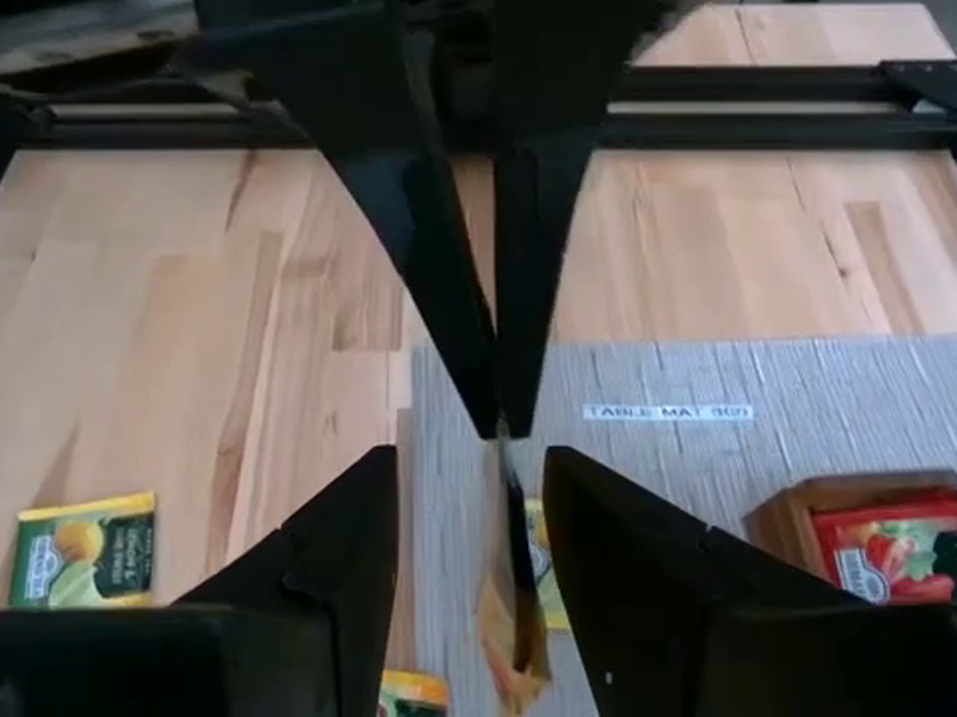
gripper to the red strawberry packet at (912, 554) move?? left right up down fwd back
right by 20.1 centimetres / down by 11.9 centimetres / forward by 13.3 centimetres
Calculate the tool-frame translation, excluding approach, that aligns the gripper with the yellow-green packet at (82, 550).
left by 19.4 centimetres / down by 16.1 centimetres
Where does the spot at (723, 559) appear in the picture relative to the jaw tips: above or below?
below
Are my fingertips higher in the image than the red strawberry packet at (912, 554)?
yes
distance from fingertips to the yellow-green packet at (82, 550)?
~31.5 centimetres
